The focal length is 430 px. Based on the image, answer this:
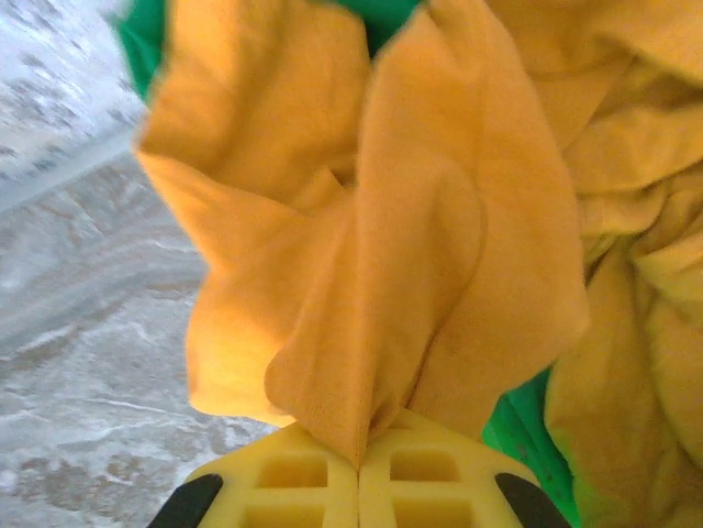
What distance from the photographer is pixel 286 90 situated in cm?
14.0

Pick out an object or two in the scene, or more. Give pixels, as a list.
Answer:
- orange-yellow t-shirt (416, 220)

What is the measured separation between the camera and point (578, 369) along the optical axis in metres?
0.174

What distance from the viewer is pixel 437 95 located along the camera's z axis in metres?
0.098

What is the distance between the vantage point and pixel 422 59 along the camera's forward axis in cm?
9.7

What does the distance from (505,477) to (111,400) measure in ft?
0.918

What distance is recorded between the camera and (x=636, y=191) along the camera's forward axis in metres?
0.159

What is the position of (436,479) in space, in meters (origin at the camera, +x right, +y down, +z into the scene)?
(0.014, 0.036, 0.072)

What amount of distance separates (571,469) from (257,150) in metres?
0.177

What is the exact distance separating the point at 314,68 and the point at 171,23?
0.047m

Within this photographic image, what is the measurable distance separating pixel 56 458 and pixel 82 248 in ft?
0.461

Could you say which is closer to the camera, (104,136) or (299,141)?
(299,141)

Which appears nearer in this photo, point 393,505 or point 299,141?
point 393,505

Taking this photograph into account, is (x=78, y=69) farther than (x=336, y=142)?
Yes

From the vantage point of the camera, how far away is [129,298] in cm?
28.6

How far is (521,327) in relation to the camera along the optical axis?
0.094 meters

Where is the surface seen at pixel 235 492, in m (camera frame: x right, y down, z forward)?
(-0.017, 0.033, 0.061)

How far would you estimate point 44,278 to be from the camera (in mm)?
308
